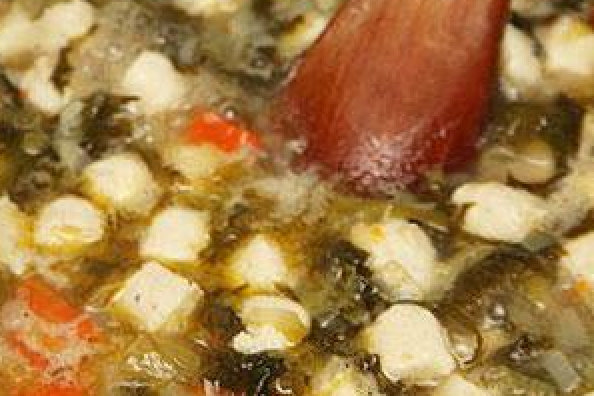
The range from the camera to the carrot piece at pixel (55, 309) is 0.559 m.
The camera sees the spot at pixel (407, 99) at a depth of 0.574 m.
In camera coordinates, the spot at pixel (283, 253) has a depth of 0.565 m.
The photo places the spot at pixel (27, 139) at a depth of 0.596 m.
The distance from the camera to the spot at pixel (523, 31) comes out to 0.615 m.
